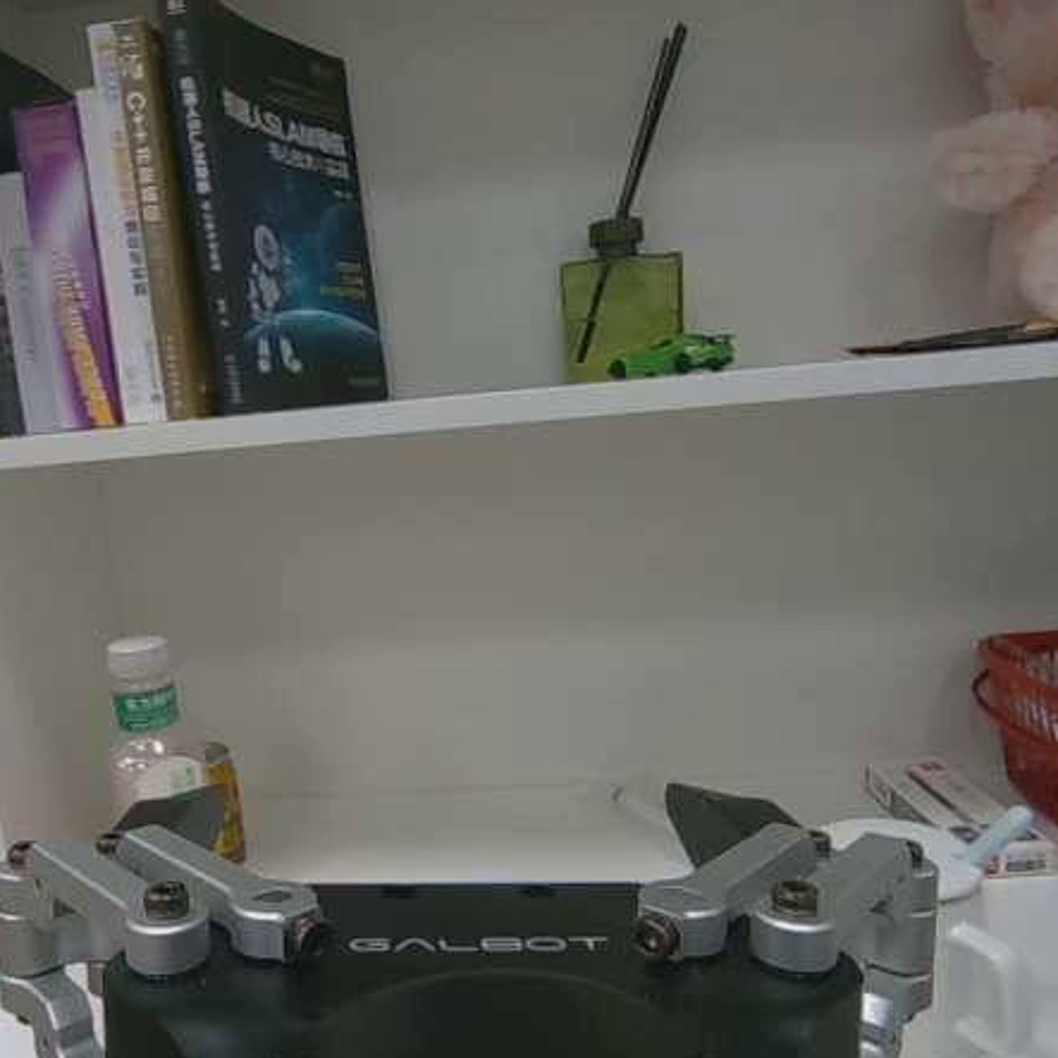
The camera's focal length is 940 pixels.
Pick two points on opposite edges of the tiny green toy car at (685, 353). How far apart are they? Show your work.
Physical span: about 7.7 cm
Opposite edges: (611, 360), (735, 349)
Span in the image = sqrt((735 - 611)^2 + (360 - 349)^2) = 124 px
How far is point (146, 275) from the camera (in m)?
0.580
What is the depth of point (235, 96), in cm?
59.5
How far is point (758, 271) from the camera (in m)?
0.724
